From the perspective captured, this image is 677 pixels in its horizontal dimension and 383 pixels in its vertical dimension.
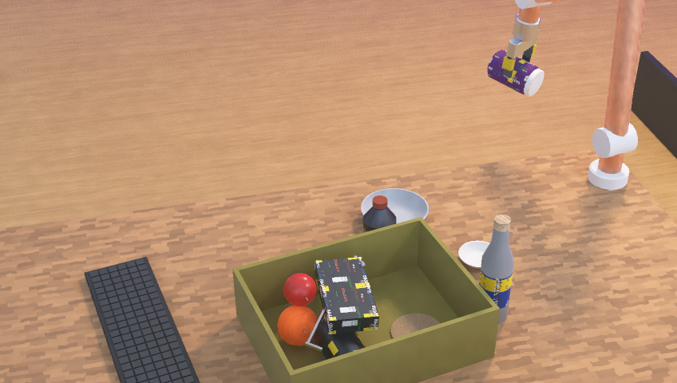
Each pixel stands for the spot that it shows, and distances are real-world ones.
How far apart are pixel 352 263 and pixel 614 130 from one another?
72.2 centimetres

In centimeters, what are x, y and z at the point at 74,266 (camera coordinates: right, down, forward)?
(-54.9, 15.7, 201.5)

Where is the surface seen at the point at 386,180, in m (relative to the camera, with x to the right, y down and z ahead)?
(0.111, -0.025, 2.266)

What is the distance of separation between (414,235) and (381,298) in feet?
0.47

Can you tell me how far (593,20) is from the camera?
4743 millimetres

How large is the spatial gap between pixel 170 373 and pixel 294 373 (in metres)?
0.27

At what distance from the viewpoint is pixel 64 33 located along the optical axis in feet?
15.30

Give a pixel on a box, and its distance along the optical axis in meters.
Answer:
(346, 295), 1.769 meters

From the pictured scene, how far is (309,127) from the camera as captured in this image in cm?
394.0

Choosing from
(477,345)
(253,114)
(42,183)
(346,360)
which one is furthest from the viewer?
(253,114)

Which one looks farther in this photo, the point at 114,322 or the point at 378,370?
the point at 114,322

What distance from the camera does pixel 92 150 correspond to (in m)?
3.81

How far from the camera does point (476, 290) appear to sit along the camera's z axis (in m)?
1.77

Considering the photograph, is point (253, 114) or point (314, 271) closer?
point (314, 271)

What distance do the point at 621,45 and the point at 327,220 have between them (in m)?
0.73

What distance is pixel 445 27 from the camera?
4.69 meters

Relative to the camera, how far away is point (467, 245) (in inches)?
80.27

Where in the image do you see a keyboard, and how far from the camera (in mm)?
[139,325], 1850 mm

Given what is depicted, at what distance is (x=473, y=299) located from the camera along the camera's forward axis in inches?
70.64
